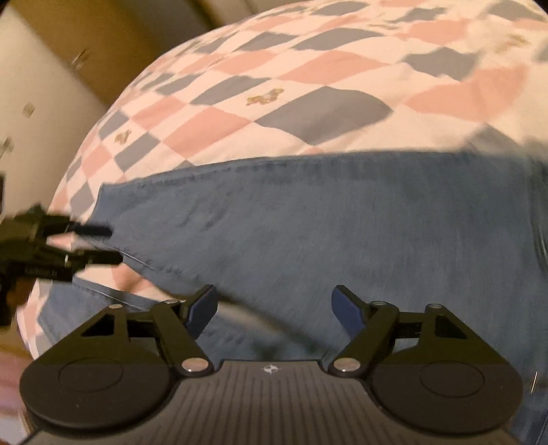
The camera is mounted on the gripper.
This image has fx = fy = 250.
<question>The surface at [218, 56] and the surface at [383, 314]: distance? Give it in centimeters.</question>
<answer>Straight line: 84.6 cm.</answer>
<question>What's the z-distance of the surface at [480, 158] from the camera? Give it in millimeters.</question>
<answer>About 179 mm from the camera.</answer>
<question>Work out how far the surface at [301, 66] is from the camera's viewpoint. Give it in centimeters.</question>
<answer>That's 43.2 cm.</answer>
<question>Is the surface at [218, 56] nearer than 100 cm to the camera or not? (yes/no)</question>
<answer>yes</answer>
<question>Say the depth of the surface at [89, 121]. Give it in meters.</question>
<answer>The depth is 1.530 m.</answer>
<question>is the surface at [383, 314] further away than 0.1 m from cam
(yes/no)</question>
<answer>no</answer>
